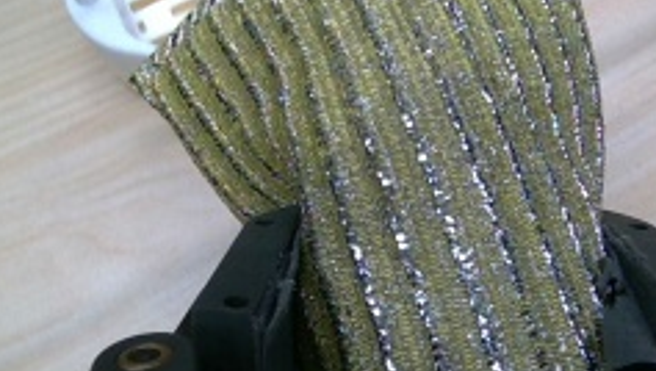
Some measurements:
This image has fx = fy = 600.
Find the cloth and give the pixel.

(444, 211)

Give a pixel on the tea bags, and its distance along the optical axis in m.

I can't spot any tea bags.

Tell me the distance from the viewpoint to pixel (92, 200). Use a full sentence.

The camera is separated from pixel (92, 200) by 0.188 m.

closest to cam between pixel (352, 253) and pixel (195, 269)? Use a full sentence.

The nearer to the camera, of pixel (352, 253) and pixel (195, 269), is pixel (352, 253).

